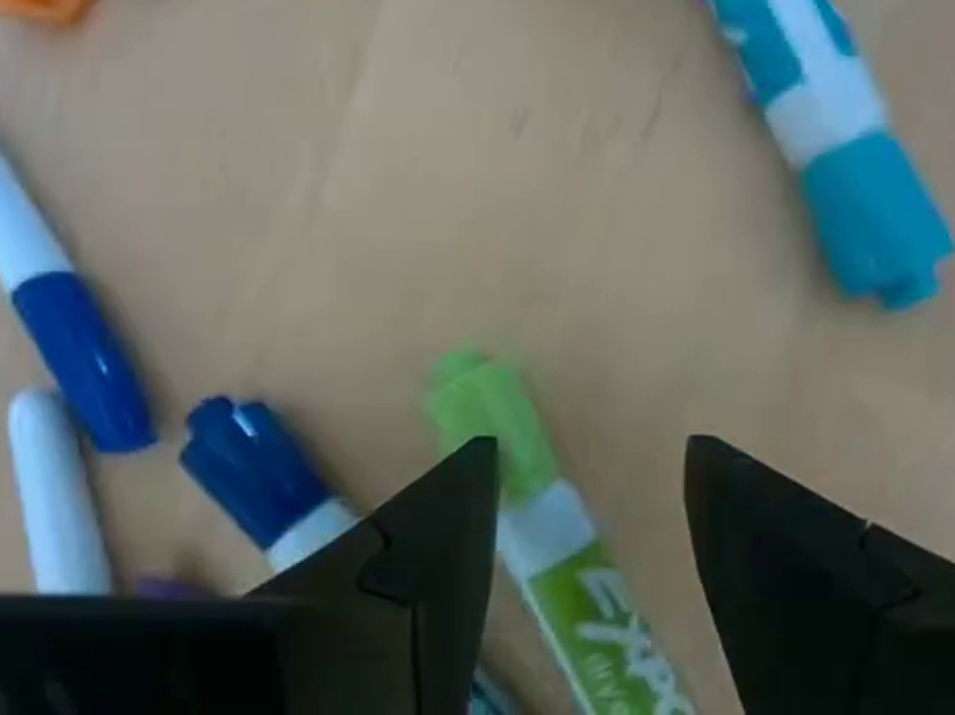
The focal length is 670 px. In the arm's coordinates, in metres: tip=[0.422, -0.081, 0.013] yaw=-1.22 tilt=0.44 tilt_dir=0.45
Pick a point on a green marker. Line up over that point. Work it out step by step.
Green marker: pixel (617, 666)
Spot straight below the gripper: (571, 463)
Offset right in the picture: about 0.007 m
Offset up in the picture: about -0.033 m
Picture right, in the arm's axes = (cos(yaw), sin(yaw)) = (cos(-1.22), sin(-1.22)) = (0.344, -0.939)
Picture up, in the arm's axes = (-sin(yaw), cos(yaw)) = (0.939, 0.344)
Move = offset right * picture right + offset up * picture up = 0.007 * (0.344, -0.939) + (-0.033) * (0.939, 0.344) = (-0.029, -0.018) m
Goal = tip + move = (0.422, -0.081) + (-0.029, -0.018) = (0.393, -0.099) m
Distance to move = sqrt((-0.029)^2 + (-0.018)^2) = 0.034 m
Lined up before moving (within 0.02 m)? 0.034 >= 0.02, so no
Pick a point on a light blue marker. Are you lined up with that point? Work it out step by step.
Light blue marker: pixel (882, 229)
Spot straight below the gripper: (571, 463)
Offset right in the picture: about 0.050 m
Offset up in the picture: about 0.038 m
Picture right, in the arm's axes = (cos(yaw), sin(yaw)) = (cos(-1.22), sin(-1.22)) = (0.344, -0.939)
Picture up, in the arm's axes = (-sin(yaw), cos(yaw)) = (0.939, 0.344)
Move = offset right * picture right + offset up * picture up = 0.050 * (0.344, -0.939) + 0.038 * (0.939, 0.344) = (0.053, -0.034) m
Goal = tip + move = (0.422, -0.081) + (0.053, -0.034) = (0.475, -0.115) m
Distance to move = sqrt(0.053^2 + (-0.034)^2) = 0.063 m
Lined up (within 0.02 m)? 0.063 >= 0.02, so no
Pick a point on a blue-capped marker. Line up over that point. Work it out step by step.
Blue-capped marker: pixel (42, 284)
Spot straight below the gripper: (571, 463)
Offset right in the picture: about -0.096 m
Offset up in the picture: about 0.033 m
Picture right, in the arm's axes = (cos(yaw), sin(yaw)) = (cos(-1.22), sin(-1.22)) = (0.344, -0.939)
Picture up, in the arm's axes = (-sin(yaw), cos(yaw)) = (0.939, 0.344)
Move = offset right * picture right + offset up * picture up = -0.096 * (0.344, -0.939) + 0.033 * (0.939, 0.344) = (-0.002, 0.101) m
Goal = tip + move = (0.422, -0.081) + (-0.002, 0.101) = (0.420, 0.020) m
Distance to move = sqrt((-0.002)^2 + 0.101^2) = 0.101 m
Lined up before moving (within 0.02 m)? 0.101 >= 0.02, so no
